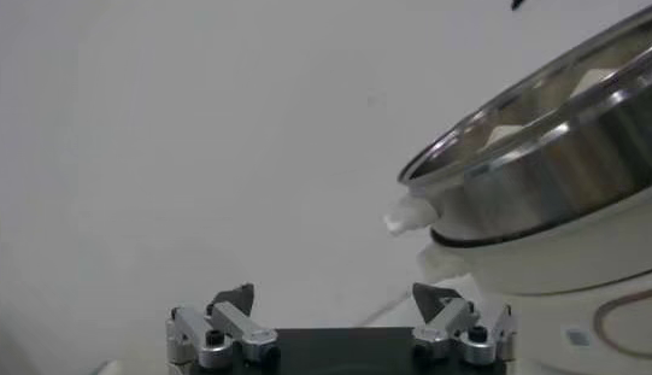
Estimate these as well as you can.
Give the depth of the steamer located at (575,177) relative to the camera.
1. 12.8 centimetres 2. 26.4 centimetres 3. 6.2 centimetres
2.

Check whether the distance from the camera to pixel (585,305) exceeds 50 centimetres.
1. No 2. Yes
1.

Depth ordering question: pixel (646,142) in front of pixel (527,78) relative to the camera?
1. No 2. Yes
2.

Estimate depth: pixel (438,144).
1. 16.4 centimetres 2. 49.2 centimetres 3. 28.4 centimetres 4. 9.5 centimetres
2.

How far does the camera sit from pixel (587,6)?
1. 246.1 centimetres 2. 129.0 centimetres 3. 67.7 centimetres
3.

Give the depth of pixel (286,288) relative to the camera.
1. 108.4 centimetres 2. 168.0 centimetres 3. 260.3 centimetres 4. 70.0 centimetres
4.

